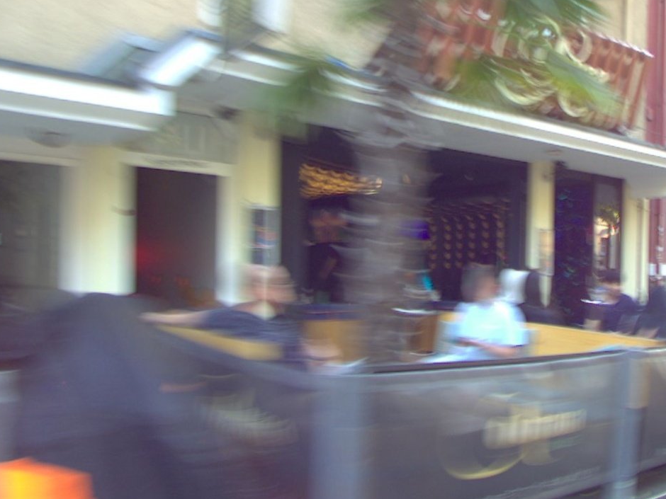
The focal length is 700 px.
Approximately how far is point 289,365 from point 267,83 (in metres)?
5.42

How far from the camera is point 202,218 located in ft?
28.9

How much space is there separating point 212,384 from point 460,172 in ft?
20.8

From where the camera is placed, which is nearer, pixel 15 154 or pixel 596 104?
pixel 596 104

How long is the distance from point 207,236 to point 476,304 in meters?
4.45

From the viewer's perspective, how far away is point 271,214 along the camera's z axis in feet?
66.2

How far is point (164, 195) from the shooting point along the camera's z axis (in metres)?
9.81

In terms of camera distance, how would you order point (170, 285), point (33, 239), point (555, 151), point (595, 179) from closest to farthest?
point (33, 239), point (170, 285), point (555, 151), point (595, 179)

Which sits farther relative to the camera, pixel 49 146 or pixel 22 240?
pixel 22 240

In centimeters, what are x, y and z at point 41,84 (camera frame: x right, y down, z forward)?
(-215, -118, 553)

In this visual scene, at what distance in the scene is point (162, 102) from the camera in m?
5.99

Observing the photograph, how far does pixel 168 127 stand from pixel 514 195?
227 inches

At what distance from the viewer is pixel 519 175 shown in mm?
10848

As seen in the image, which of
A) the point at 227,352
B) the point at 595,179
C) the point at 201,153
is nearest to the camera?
the point at 227,352

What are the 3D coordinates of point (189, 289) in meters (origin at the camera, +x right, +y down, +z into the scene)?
(-1.78, 0.49, 9.05)

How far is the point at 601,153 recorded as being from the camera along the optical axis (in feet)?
33.4

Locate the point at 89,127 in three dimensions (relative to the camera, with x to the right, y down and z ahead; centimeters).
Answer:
(-203, -99, 622)

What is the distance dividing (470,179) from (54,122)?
24.2 ft

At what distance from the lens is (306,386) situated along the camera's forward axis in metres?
7.19

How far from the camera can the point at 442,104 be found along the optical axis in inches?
124

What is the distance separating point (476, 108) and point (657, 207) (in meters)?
10.4

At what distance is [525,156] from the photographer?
1057 centimetres

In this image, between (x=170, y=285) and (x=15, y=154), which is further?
(x=170, y=285)
